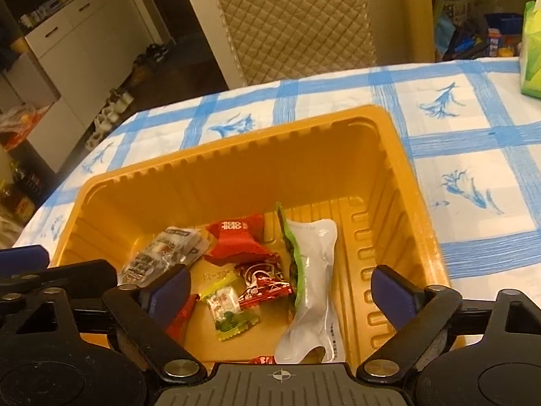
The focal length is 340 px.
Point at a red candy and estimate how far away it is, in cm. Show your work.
Pixel: (237, 235)
Endpoints: (231, 220), (240, 263)
Apparent size = sqrt((240 - 231)^2 + (263 - 220)^2) = 44 px
Real size ≈ 3.2 cm
Distance from the camera = focal length * real size / apparent size = 340 * 3.2 / 44 = 24.7 cm
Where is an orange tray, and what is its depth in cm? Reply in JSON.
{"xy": [341, 166], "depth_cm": 25.7}
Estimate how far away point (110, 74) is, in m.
2.267
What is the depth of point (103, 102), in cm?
220.7
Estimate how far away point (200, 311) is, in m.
0.240
